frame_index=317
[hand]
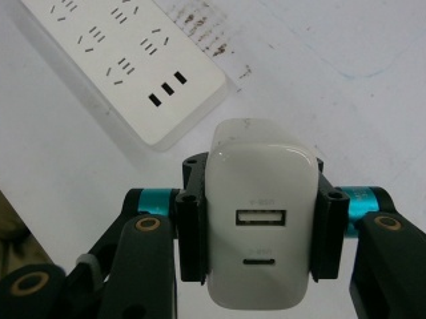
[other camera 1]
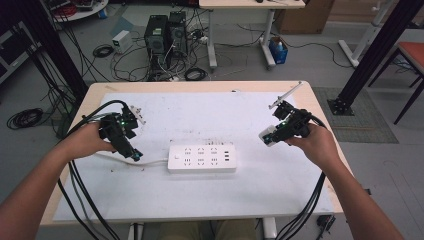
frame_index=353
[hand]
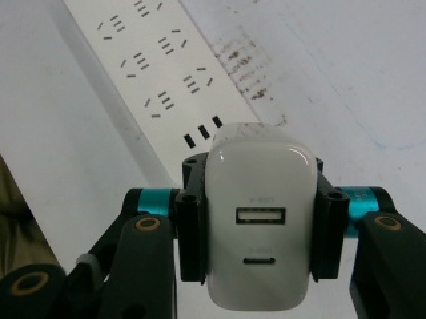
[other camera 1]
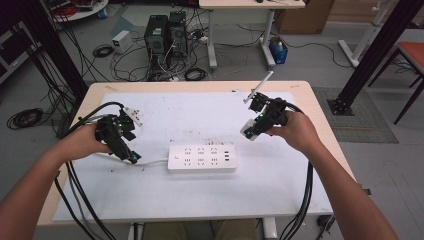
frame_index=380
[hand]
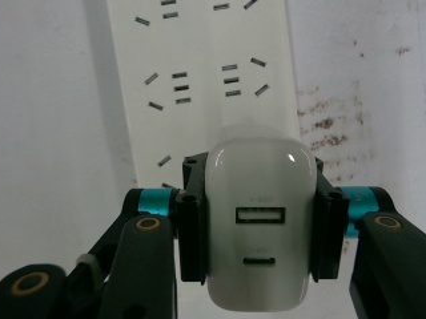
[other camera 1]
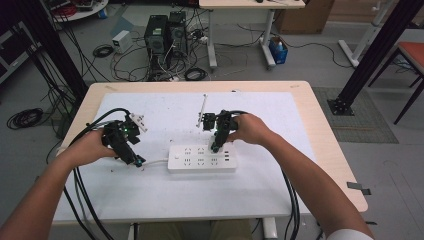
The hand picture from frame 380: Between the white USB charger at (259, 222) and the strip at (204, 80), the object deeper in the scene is the strip.
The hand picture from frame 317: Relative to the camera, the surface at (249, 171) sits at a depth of 7.9 centimeters.
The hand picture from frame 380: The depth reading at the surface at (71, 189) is 18.5 centimeters.
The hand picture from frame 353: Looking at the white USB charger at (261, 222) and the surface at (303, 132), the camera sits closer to the white USB charger at (261, 222).
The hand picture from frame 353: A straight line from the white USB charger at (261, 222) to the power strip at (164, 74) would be 19.7 centimeters long.
